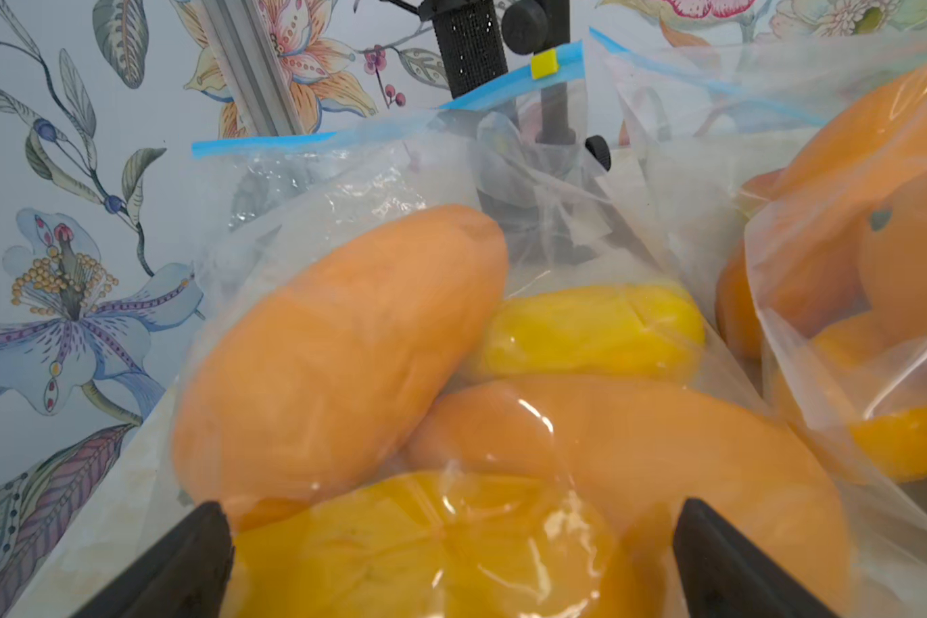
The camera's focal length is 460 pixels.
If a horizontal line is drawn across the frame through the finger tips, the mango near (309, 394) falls above it.
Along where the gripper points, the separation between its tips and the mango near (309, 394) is 2.4 centimetres.
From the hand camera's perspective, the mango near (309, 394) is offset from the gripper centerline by 1.3 centimetres up.
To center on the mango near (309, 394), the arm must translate left.
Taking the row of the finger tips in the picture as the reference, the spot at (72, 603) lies below it.
